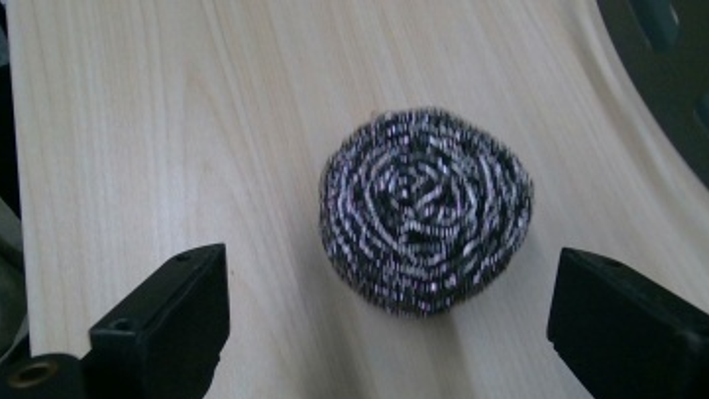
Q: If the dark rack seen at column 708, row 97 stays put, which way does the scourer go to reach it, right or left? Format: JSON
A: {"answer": "right"}
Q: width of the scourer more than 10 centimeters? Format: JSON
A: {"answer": false}
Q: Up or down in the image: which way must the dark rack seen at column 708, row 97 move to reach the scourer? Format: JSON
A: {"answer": "down"}
